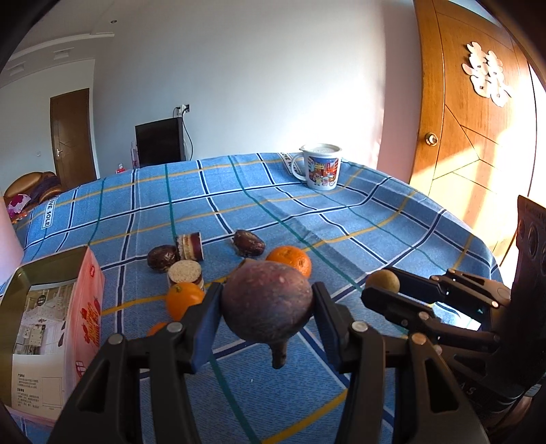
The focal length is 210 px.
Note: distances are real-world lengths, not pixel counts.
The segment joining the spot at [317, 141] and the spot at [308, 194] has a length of 84.1 cm.
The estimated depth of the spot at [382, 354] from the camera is 5.8 cm.
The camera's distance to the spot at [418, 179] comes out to 81.1 cm.
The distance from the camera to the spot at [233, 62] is 108.1 cm.
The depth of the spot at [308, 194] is 44.2 cm.
